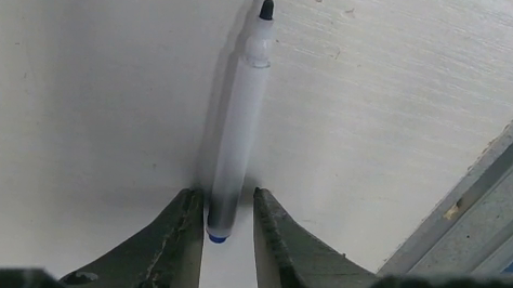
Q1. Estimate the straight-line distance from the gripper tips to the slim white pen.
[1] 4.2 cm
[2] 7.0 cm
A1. 1

